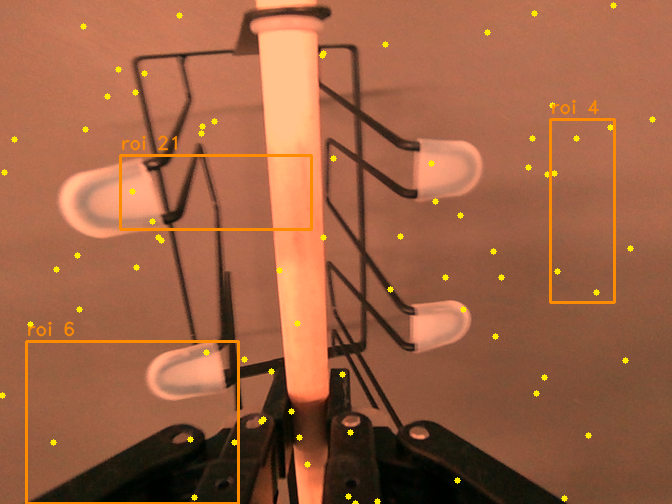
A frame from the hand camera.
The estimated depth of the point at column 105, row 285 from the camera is 432 mm.
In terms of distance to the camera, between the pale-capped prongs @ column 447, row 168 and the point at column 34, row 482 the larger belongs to the point at column 34, row 482.
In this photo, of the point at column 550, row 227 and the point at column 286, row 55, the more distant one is the point at column 550, row 227.
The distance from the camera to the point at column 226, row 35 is 354 mm.
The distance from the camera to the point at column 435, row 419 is 495 mm.
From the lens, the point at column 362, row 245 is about 416 mm away.
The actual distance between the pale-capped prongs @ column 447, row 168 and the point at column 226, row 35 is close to 304 mm.
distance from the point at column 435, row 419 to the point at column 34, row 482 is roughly 521 mm
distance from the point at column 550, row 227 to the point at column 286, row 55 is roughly 392 mm
